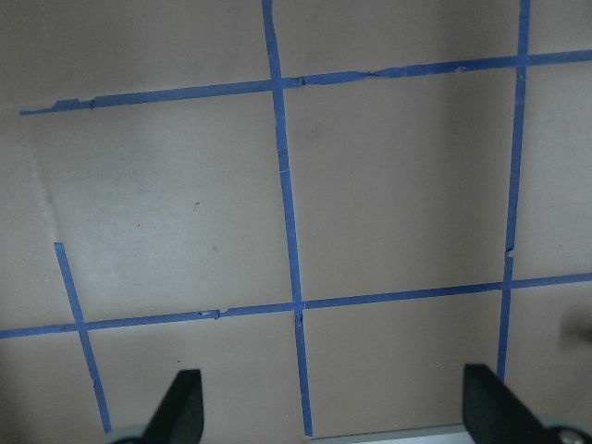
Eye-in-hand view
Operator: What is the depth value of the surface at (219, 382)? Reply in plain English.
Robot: Around 51.8 centimetres.
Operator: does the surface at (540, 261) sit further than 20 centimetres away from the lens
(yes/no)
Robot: Yes
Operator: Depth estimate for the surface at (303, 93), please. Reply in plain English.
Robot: Somewhere near 41.8 centimetres.
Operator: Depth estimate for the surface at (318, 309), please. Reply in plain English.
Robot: Somewhere near 49.1 centimetres.
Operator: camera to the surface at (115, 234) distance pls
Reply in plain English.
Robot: 45.7 centimetres or so.
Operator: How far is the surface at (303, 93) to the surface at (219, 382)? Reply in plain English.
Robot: Looks like 34.8 centimetres.
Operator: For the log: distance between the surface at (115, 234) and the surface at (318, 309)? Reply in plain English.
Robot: Looks like 23.7 centimetres.
